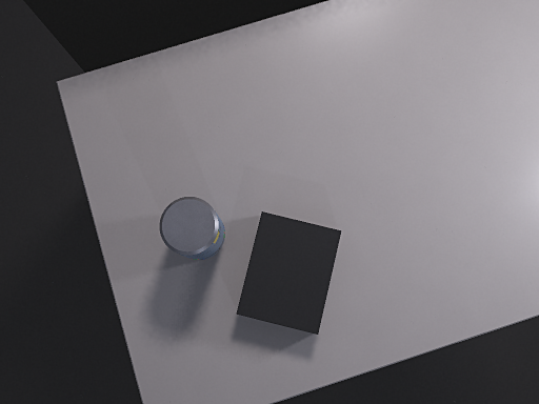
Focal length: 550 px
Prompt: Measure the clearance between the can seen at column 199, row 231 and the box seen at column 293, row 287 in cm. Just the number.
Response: 4.3

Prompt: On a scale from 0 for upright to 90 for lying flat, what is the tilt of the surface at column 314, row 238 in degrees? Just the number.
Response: 90

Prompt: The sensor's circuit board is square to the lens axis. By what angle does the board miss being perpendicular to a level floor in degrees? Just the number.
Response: 81

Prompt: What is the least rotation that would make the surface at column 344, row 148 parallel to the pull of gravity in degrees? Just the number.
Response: 90

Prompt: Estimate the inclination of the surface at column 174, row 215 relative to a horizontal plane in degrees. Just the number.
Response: 0

